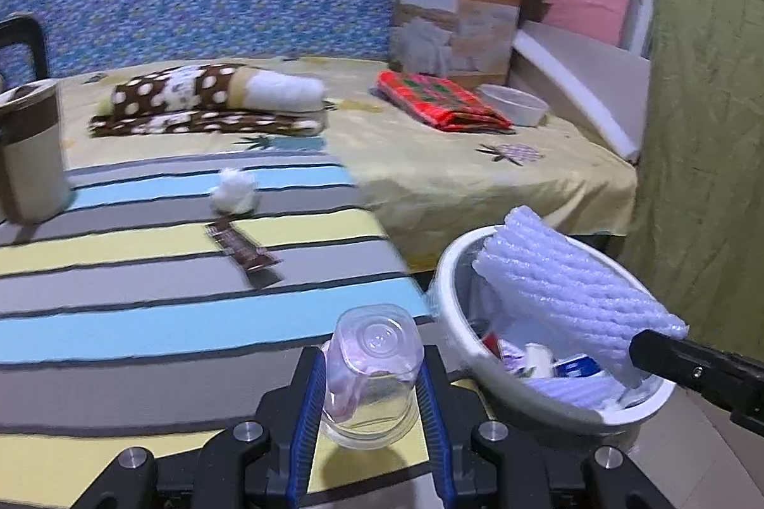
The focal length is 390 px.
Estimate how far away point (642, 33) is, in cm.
87.2
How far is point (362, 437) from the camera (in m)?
0.124
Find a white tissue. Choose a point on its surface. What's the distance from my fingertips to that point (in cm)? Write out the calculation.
Where the fingertips would meet: at (371, 358), depth ≈ 13.1 cm
White tissue: at (234, 196), depth ≈ 33.5 cm
Forward = object depth − fingertip depth = 33.5 − 13.1 = 20.4 cm
Right of the fingertips ≈ -12.4 cm
Down from the fingertips ≈ -8.9 cm
Straight-line distance = √(forward² + right² + down²) = √(20.4² + (-12.4)² + (-8.9)²) = 25.5 cm
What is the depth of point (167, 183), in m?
0.381
